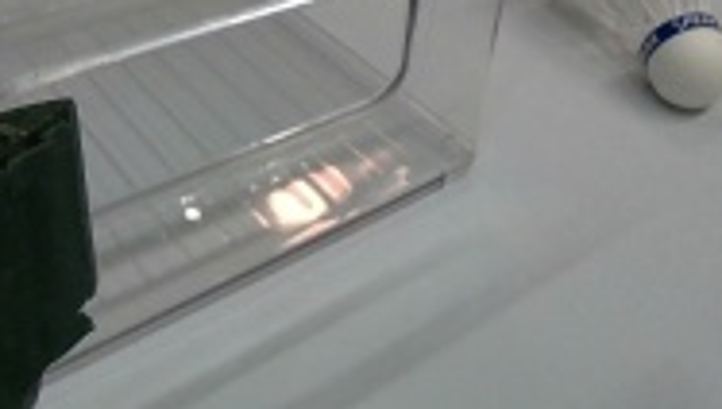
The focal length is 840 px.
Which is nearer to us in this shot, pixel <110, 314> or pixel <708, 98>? pixel <110, 314>
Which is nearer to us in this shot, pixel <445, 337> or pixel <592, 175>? pixel <445, 337>
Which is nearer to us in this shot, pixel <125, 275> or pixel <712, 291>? pixel <125, 275>
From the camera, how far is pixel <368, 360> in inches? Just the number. 7.1
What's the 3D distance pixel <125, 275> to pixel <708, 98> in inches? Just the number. 6.9
